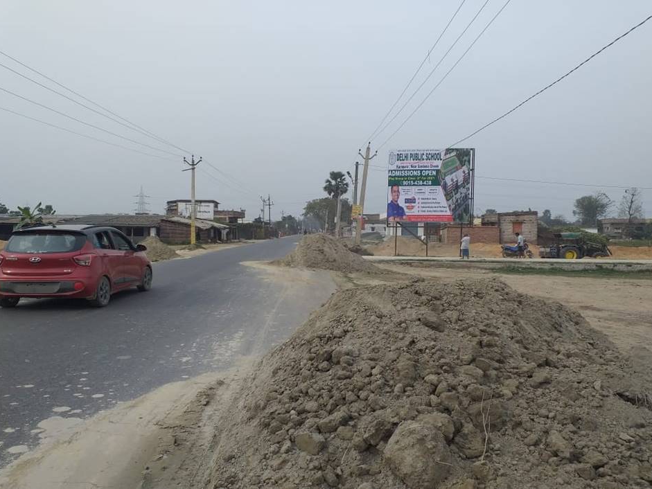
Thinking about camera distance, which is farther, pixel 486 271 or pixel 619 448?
pixel 486 271

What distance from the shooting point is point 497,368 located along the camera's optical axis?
127 inches

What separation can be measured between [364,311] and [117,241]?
283 inches

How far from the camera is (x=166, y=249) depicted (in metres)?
27.1

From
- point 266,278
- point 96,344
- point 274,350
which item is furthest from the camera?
point 266,278

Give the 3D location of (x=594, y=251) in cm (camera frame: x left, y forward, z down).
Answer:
(-1605, 2866, 44)

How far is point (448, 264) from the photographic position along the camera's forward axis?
24.2 metres

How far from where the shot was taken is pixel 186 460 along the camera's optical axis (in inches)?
124

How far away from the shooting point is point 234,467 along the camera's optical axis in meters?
2.81

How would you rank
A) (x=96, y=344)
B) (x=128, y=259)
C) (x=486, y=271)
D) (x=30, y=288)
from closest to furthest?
(x=96, y=344), (x=30, y=288), (x=128, y=259), (x=486, y=271)

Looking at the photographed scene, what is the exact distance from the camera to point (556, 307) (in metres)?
5.03

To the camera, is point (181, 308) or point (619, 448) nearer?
point (619, 448)

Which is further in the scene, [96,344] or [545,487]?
[96,344]

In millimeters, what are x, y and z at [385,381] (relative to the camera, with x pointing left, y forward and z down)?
(-382, 3053, 882)

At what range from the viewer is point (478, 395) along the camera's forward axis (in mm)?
2839

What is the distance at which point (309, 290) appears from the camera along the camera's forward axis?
1259cm

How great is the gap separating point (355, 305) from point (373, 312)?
37 centimetres

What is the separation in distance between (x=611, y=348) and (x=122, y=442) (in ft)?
13.6

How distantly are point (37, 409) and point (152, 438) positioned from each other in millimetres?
1184

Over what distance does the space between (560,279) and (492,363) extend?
1712 cm

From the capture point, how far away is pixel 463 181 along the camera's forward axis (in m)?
29.9

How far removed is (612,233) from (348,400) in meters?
74.6

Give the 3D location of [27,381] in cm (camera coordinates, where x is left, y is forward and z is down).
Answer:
(287, 454, 132)
